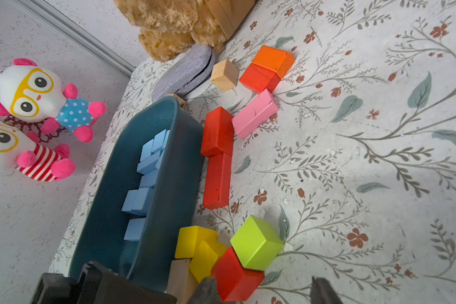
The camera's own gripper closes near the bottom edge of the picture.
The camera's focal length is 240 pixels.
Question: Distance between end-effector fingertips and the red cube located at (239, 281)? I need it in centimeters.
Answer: Around 11.2 cm, I'd say.

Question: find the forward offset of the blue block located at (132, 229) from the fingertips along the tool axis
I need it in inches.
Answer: About 7.6 in.

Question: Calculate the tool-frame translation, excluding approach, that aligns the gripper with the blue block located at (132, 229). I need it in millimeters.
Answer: Go 187 mm left and 147 mm down.

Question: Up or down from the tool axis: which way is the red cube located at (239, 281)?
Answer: Go down.

